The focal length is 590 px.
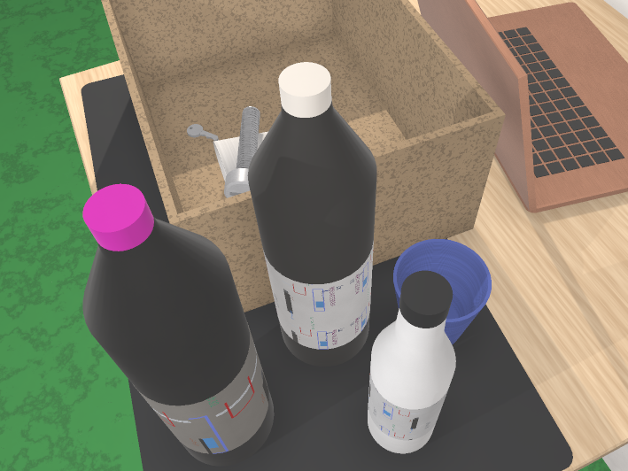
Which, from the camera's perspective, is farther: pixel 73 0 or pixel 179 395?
pixel 73 0

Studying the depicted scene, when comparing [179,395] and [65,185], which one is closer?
[179,395]

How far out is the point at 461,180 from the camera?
0.562 meters

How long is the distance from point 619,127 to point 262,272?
479 millimetres

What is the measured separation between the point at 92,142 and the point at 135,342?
505 millimetres

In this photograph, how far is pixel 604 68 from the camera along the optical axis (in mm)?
771

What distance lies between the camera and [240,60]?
2.729 feet

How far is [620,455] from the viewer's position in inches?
50.85

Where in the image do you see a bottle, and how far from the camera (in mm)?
[412, 366], 382 mm

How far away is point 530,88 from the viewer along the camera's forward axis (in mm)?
754

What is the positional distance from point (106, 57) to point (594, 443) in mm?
2304

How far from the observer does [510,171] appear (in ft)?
2.157

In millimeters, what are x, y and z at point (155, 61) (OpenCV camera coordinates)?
(-213, -234, 793)

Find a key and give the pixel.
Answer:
(199, 132)

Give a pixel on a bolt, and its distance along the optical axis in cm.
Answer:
[244, 153], 60.1 cm

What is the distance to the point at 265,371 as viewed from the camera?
0.563 m

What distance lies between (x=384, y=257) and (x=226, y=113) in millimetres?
303

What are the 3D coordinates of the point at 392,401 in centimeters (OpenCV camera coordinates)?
(5.6, 11.9, 41.8)

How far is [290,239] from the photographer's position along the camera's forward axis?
0.394 m

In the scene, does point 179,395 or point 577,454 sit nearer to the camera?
point 179,395
